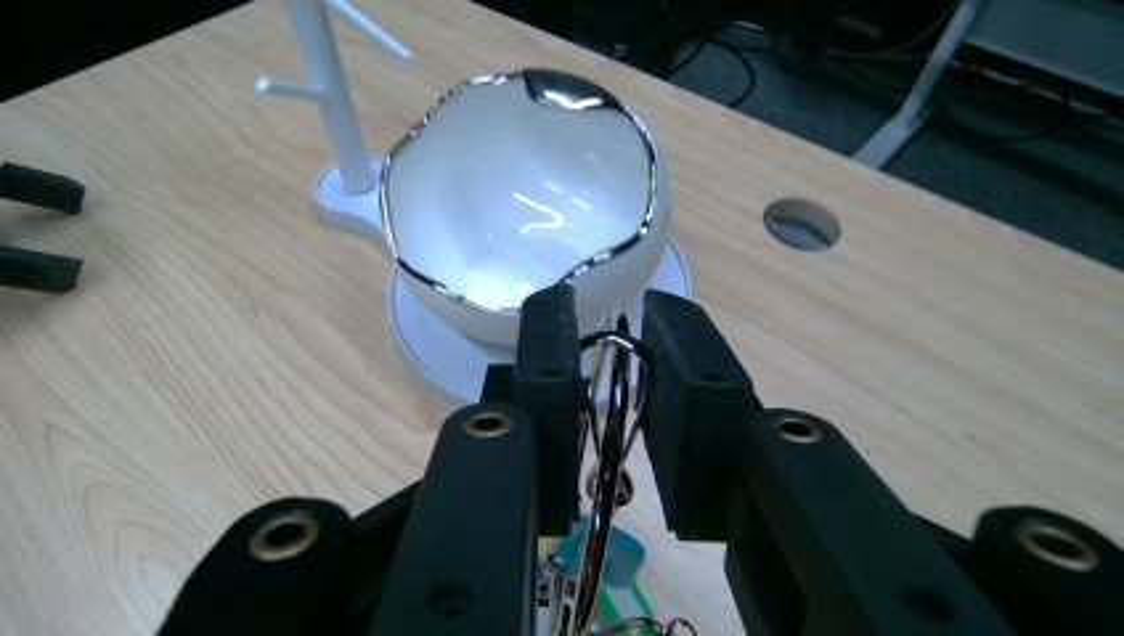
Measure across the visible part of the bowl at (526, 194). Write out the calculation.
Actual span ≈ 12.9 cm
Opposite edges: (385, 231), (667, 181)
Span in the image = √((667 - 385)² + (231 - 181)²) = 286 px
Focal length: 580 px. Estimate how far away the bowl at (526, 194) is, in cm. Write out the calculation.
Depth = focal length × actual span / span in the image = 580 × 12.9 / 286 = 26.2 cm
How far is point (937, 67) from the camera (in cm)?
134.3
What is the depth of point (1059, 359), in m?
0.312
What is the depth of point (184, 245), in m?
0.363
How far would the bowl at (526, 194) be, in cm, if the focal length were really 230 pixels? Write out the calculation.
Depth = focal length × actual span / span in the image = 230 × 12.9 / 286 = 10.4 cm
